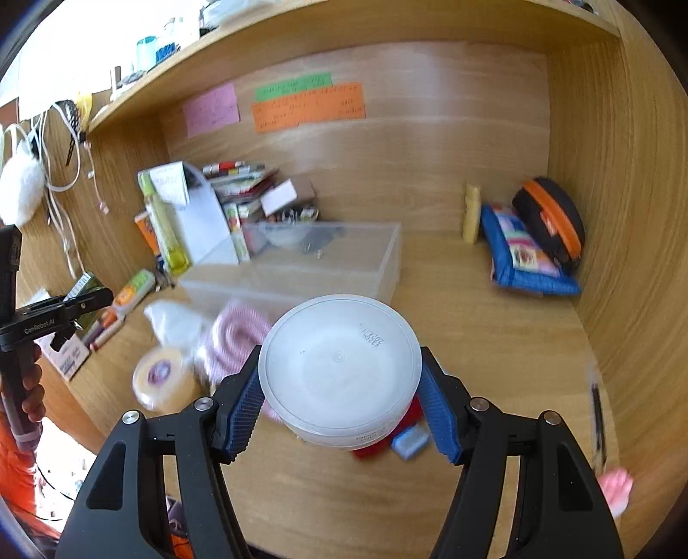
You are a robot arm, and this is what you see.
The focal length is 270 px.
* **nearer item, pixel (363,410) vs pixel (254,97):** Pixel (363,410).
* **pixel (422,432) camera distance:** 18.8 cm.
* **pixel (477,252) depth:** 39.6 cm.
